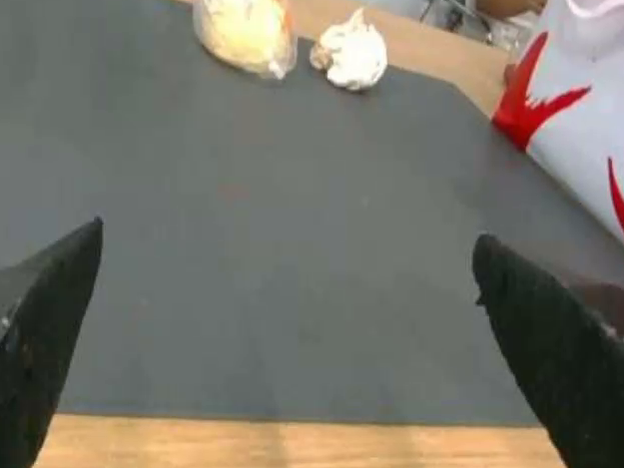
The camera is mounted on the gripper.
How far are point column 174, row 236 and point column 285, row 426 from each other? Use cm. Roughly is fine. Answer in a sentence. The Euclidean distance from point column 174, row 236 to point column 285, row 426 measures 9 cm.
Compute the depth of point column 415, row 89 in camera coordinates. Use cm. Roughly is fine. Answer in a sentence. From the lens, point column 415, row 89 is about 55 cm away.
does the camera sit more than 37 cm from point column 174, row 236 No.
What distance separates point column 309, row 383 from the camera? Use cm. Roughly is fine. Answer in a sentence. Along the camera's viewing axis, point column 309, row 383 is 20 cm out.
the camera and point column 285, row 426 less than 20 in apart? Yes.
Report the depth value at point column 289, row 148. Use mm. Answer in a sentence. The depth of point column 289, row 148 is 338 mm.
